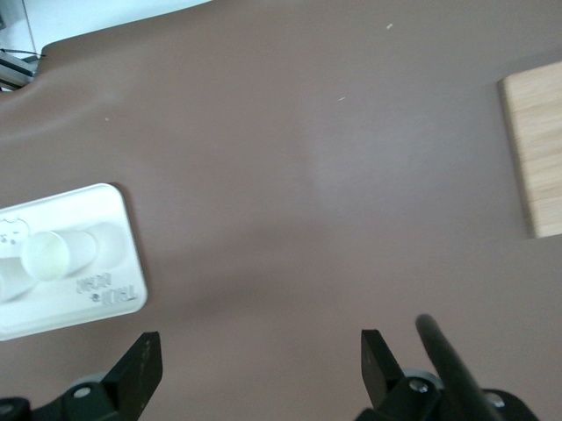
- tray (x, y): (115, 264)
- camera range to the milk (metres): Can't see any milk
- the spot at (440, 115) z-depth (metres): 0.50
